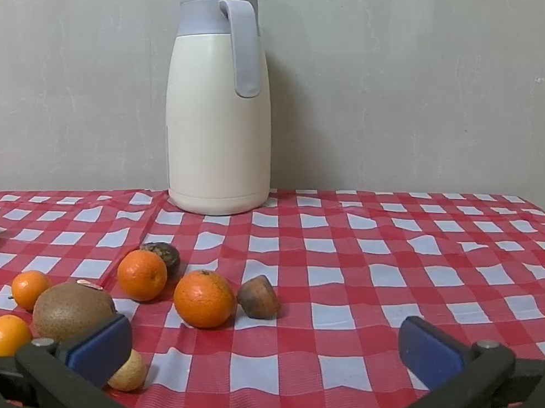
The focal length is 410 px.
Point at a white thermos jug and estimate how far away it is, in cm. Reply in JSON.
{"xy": [217, 80], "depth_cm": 42.5}
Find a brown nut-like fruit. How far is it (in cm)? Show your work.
Position in the image: (257, 299)
Edge pixels: (248, 281), (267, 318)
Size in pixels = sqrt((267 - 248)^2 + (318 - 281)^2) = 42 px
Physical size ≈ 3.0 cm
Depth = focal length * physical size / size in pixels = 410 * 3.0 / 42 = 29.3 cm
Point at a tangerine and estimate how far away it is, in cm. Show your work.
Position in the image: (202, 294)
Edge pixels: (190, 272), (217, 326)
Size in pixels = sqrt((217 - 190)^2 + (326 - 272)^2) = 60 px
Physical size ≈ 4.1 cm
Depth = focal length * physical size / size in pixels = 410 * 4.1 / 60 = 28.0 cm
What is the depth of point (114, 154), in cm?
59.3
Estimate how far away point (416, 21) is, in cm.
52.1
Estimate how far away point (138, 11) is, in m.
0.52
